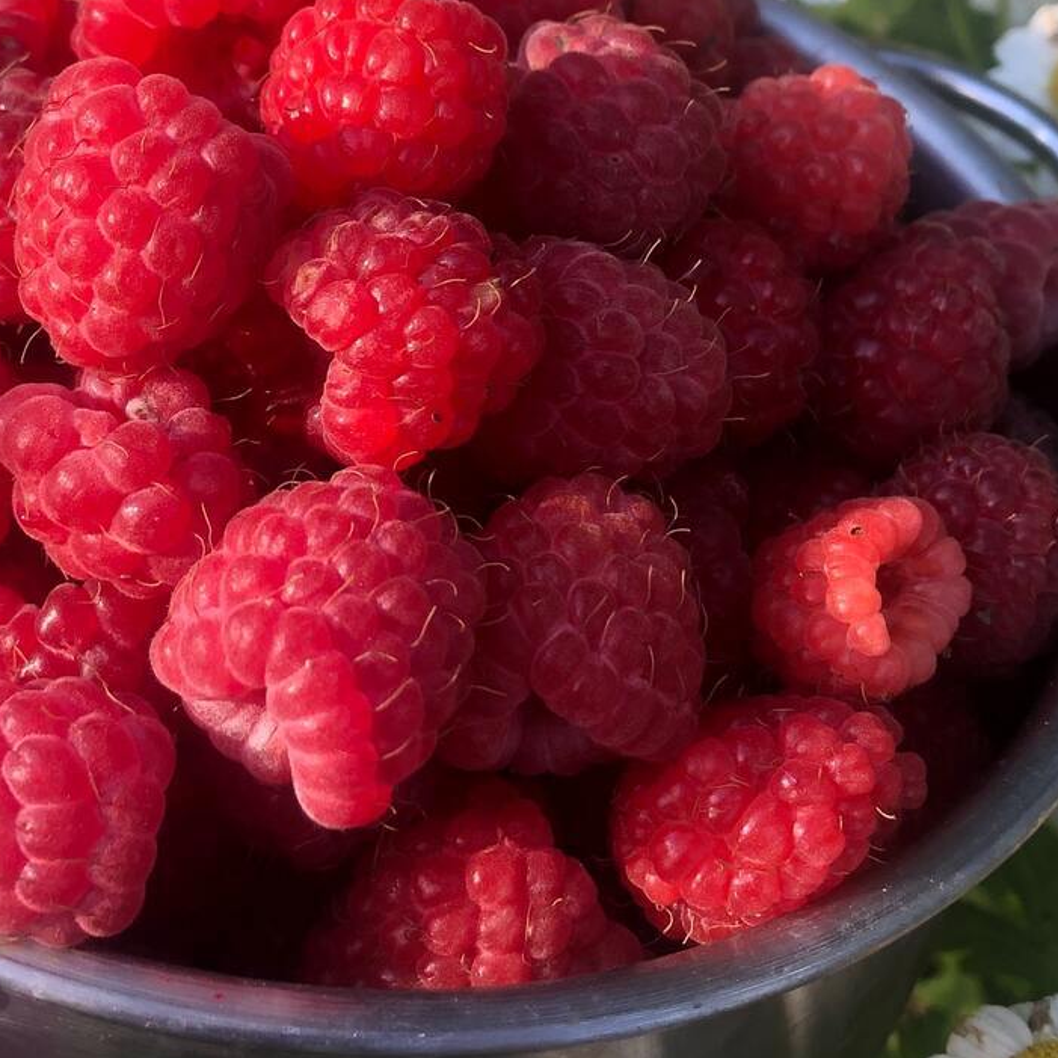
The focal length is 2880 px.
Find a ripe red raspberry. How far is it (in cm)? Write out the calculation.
Location: (326, 640)
Opposite edges: (278, 782), (381, 474)
Apparent span = √((381 - 278)² + (782 - 474)²) = 325 px
Real span ≈ 2.1 cm
Depth = focal length · real span / apparent span = 2880 · 2.1 / 325 = 18.6 cm
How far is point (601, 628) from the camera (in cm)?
19.0
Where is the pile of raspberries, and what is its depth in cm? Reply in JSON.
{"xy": [308, 411], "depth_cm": 20.5}
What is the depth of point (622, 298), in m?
0.20
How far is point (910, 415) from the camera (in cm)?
21.8
